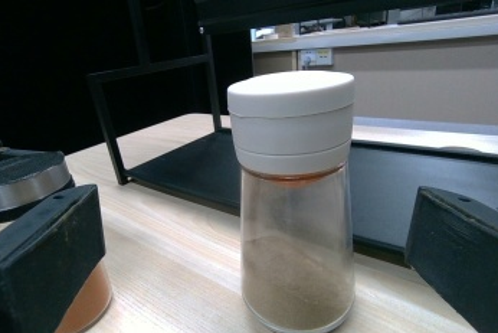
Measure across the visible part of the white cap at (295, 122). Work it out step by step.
Real size ≈ 5.3 cm
Edge pixels: (232, 122), (351, 122)
Size in the image = 351 - 232 = 119 px
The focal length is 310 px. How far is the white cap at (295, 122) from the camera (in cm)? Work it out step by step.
Depth = focal length × real size / size in the image = 310 × 5.3 / 119 = 13.8 cm
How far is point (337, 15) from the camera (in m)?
0.339
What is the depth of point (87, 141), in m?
1.412
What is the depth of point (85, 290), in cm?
19.2
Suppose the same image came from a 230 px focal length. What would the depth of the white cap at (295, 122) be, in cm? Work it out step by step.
Depth = focal length × real size / size in the image = 230 × 5.3 / 119 = 10.2 cm
